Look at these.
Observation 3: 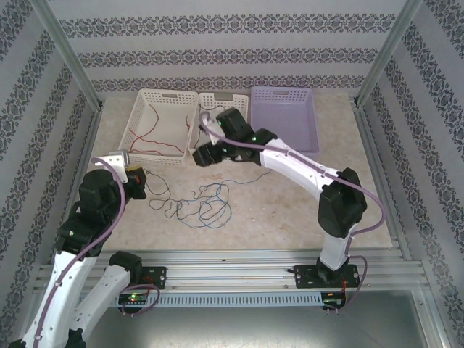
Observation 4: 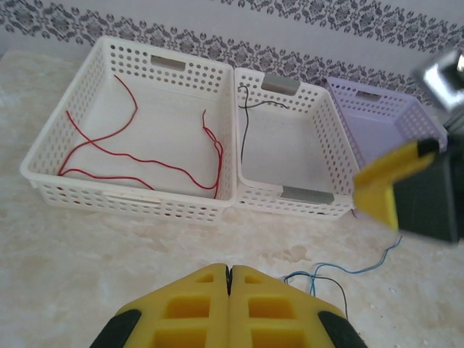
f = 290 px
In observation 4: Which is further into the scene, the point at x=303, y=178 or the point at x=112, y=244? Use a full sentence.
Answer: Of the point at x=303, y=178 and the point at x=112, y=244, the one farther from the camera is the point at x=303, y=178.
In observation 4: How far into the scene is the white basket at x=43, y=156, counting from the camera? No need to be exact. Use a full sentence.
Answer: Seen from the camera, the white basket at x=43, y=156 lies at a depth of 36 cm.
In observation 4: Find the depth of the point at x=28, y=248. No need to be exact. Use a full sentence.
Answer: The z-distance from the camera to the point at x=28, y=248 is 34 cm.
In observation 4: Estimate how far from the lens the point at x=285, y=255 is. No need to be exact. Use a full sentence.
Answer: The point at x=285, y=255 has a depth from the camera of 43 cm.
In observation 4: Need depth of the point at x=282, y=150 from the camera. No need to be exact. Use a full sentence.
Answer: The camera's distance to the point at x=282, y=150 comes out to 57 cm.
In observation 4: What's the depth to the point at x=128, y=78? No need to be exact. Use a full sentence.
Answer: Measured from the camera, the point at x=128, y=78 is 57 cm away.
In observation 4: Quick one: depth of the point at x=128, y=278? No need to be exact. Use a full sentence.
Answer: Relative to the camera, the point at x=128, y=278 sits at a depth of 35 cm.
